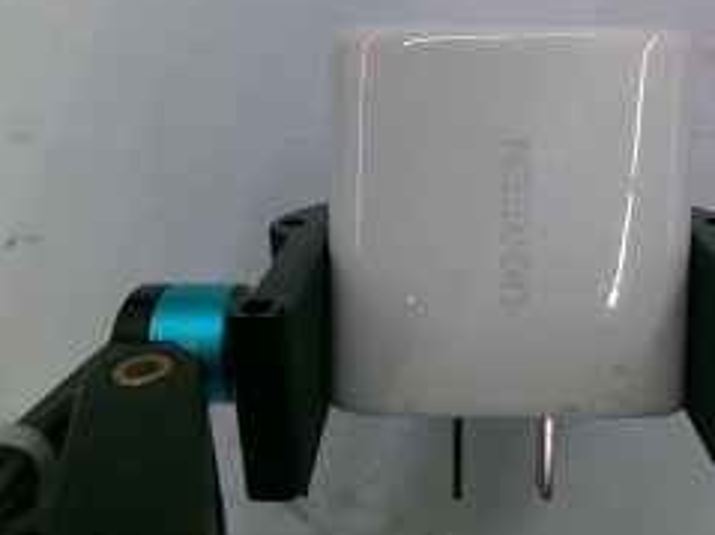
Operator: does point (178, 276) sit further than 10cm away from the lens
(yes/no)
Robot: yes
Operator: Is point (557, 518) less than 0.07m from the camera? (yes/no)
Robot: no
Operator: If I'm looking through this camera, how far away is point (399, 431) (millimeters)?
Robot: 136mm.
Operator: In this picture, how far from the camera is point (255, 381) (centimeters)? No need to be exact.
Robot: 8cm from the camera.
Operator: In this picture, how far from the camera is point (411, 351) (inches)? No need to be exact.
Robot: The camera is 3in from point (411, 351).
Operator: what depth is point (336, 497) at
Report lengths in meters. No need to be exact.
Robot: 0.14m, roughly.
